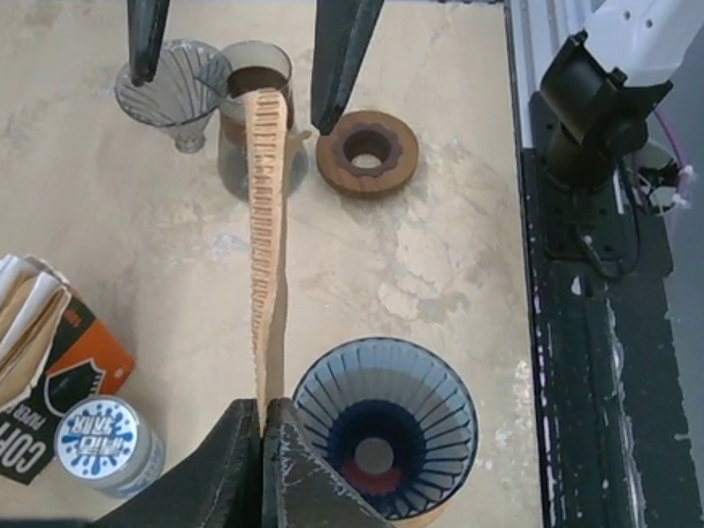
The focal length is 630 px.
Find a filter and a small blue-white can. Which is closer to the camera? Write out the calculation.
Filter: pixel (388, 412), depth ≈ 37.7 cm
Small blue-white can: pixel (107, 448), depth ≈ 45.0 cm
Depths: 37.7 < 45.0
Answer: filter
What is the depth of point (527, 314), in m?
0.555
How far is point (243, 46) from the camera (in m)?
0.544
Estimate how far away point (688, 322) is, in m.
0.536
